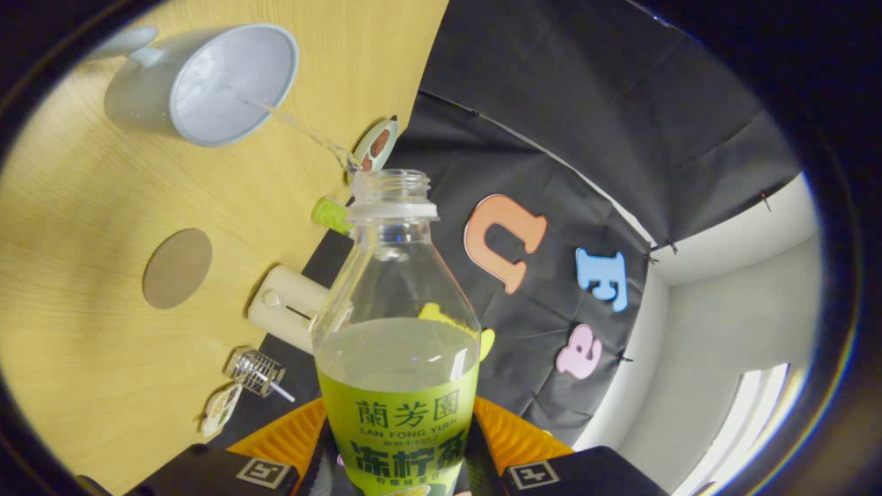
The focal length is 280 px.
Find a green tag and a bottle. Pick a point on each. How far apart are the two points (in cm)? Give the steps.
Green tag: at (399, 431), depth ≈ 8.4 cm
Bottle: at (395, 327), depth ≈ 8.7 cm
Difference across the image ≈ 4.2 cm
Depth difference = 8.7 − 8.4 = 0.3 cm
Total distance = √(difference across the image² + depth difference²) = √(4.2² + 0.3²) = 4.2 cm
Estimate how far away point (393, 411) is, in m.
0.083
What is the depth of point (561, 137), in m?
0.787
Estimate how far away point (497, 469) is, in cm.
7.0
